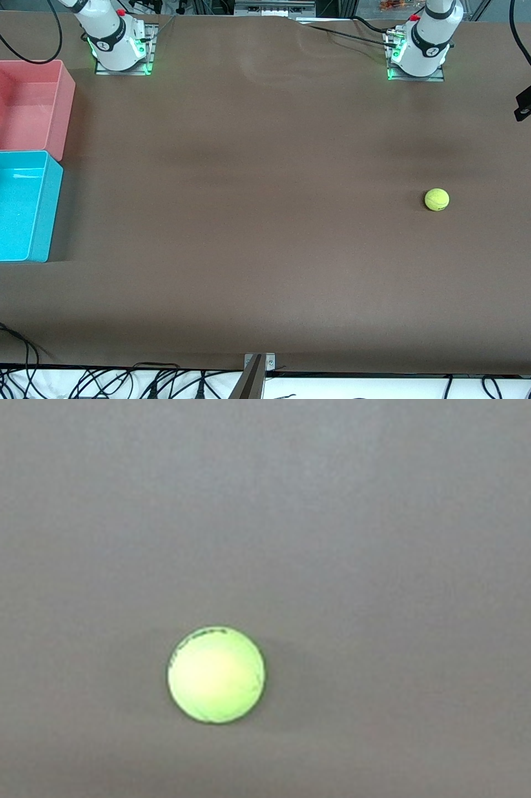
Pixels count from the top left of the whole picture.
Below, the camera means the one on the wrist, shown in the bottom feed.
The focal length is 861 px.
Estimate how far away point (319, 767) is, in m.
0.633
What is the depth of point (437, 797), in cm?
63.4
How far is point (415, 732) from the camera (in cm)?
62.7
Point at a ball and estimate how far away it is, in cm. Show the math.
Location: (215, 674)
Endpoints: (167, 674), (266, 674)
Apparent span = 266 - 167 = 99 px
True span: about 6.8 cm
Depth = focal length * true span / apparent span = 861 * 6.8 / 99 = 59.1 cm
